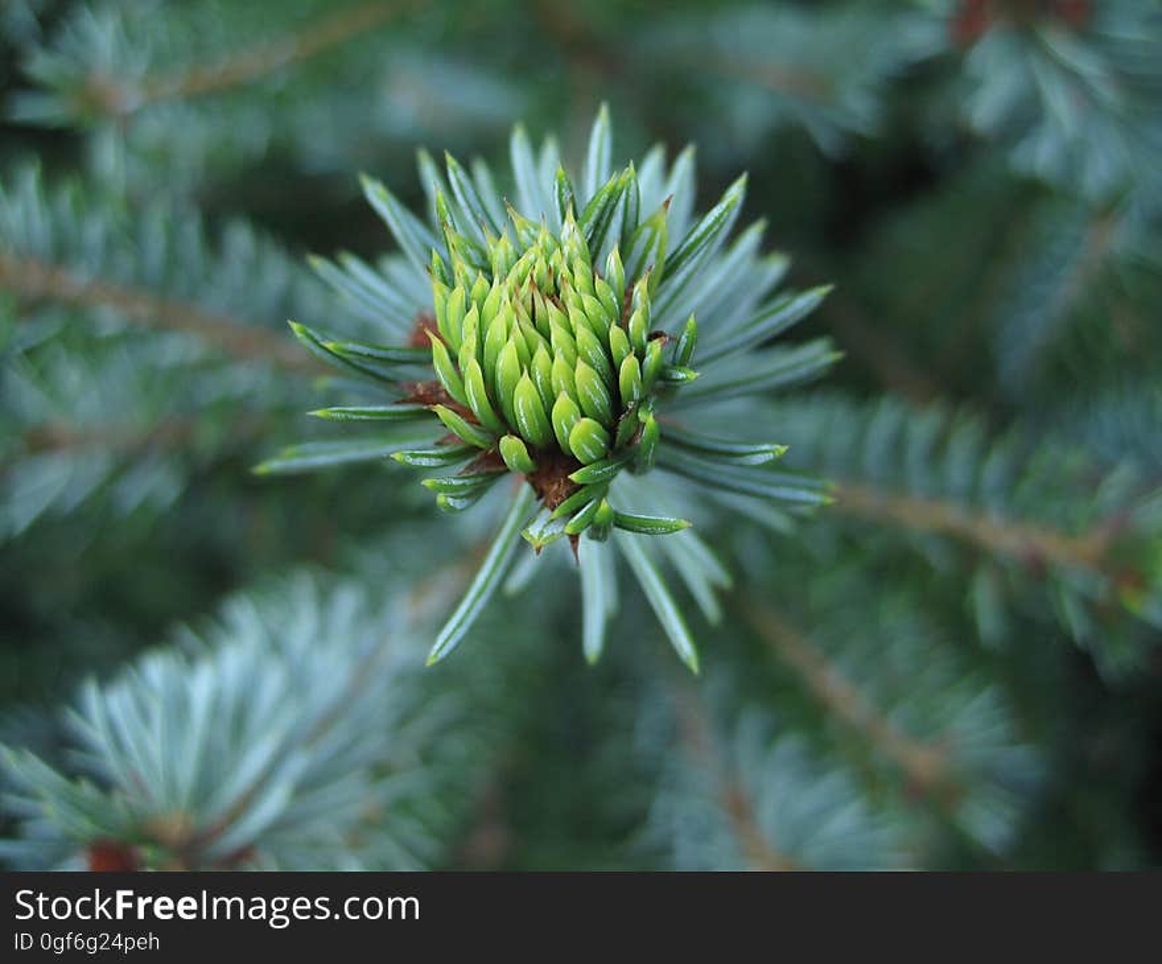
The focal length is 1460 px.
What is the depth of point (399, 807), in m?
0.153
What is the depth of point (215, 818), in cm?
13.0
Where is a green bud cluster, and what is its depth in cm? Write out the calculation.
Location: (549, 354)
Edge pixels: (439, 201), (610, 510)
Size in pixels = sqrt((610 - 439)^2 + (510 - 201)^2) = 353 px
Actual size ≈ 2.5 cm
Distance = focal length * actual size / size in pixels = 1460 * 2.5 / 353 = 10.3 cm
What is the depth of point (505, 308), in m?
0.103
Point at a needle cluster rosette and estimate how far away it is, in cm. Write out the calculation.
Location: (572, 367)
Edge pixels: (366, 193), (806, 506)
Size in pixels = sqrt((806 - 366)^2 + (506 - 193)^2) = 540 px
Actual size ≈ 4.1 cm
Distance = focal length * actual size / size in pixels = 1460 * 4.1 / 540 = 11.1 cm
